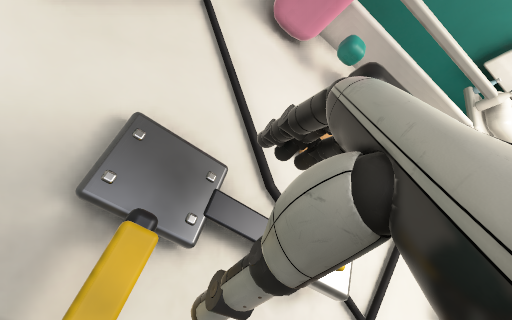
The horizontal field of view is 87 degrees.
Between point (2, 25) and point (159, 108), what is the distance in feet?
0.613

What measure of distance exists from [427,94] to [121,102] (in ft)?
2.392

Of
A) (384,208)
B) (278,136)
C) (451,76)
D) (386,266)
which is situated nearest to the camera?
(384,208)

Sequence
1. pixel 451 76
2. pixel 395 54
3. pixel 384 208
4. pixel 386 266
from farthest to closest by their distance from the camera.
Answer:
pixel 451 76, pixel 395 54, pixel 386 266, pixel 384 208

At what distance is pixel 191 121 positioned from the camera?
0.400 meters

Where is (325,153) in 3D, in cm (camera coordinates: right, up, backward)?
(6.7, 0.6, -26.1)

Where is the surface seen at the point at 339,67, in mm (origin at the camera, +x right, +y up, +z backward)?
(208, 230, -676)

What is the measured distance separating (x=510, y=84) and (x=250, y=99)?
2026 millimetres

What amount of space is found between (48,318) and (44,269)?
0.145 feet

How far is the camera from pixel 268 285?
130 millimetres

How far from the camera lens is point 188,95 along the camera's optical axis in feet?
1.352

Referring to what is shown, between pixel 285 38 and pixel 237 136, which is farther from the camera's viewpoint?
pixel 285 38

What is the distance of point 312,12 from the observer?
1.705 ft

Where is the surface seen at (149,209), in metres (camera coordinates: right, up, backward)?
(-0.117, -0.054, -0.299)

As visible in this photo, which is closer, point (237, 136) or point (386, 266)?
point (237, 136)

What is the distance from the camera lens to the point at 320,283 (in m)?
0.343

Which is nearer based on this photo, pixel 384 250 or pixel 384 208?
pixel 384 208

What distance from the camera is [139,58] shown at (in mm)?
388

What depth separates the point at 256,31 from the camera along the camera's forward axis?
547 millimetres

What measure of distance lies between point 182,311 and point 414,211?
311mm

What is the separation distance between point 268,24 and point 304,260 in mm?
568

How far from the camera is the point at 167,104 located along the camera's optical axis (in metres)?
0.388

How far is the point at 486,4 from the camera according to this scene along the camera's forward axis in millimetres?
1491
